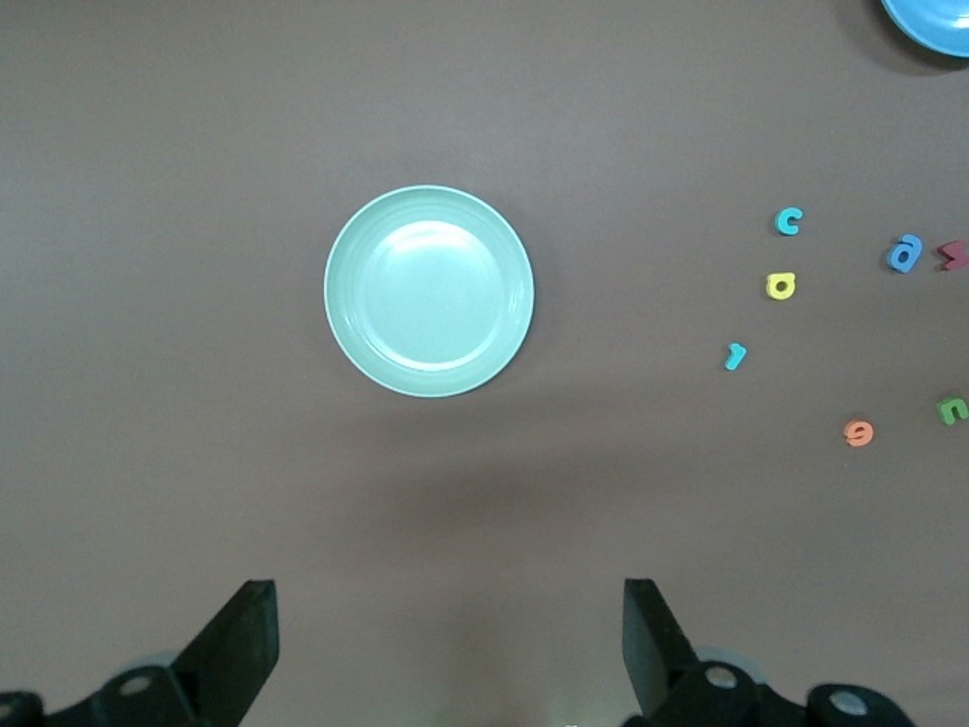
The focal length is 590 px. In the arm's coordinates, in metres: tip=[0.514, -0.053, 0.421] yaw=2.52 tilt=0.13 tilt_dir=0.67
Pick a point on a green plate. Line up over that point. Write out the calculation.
Green plate: pixel (429, 291)
Where the gripper would land: (493, 345)
Offset right in the image ≈ -0.062 m
Offset up in the image ≈ 0.052 m
Image right, in the arm's axes = (cos(yaw), sin(yaw)) = (cos(2.52), sin(2.52)) = (-0.813, 0.582)
Image up, in the arm's axes = (-sin(yaw), cos(yaw)) = (-0.582, -0.813)
Move = offset right · image right + offset up · image up = -0.062 · (-0.813, 0.582) + 0.052 · (-0.582, -0.813) = (0.020, -0.078) m
New position = tip + move = (0.514, -0.053) + (0.020, -0.078) = (0.534, -0.131) m
Length of the move = √(0.020² + (-0.078)²) = 0.081 m
Lined up before the move (within 0.02 m)? 0.081 ≥ 0.02, so no
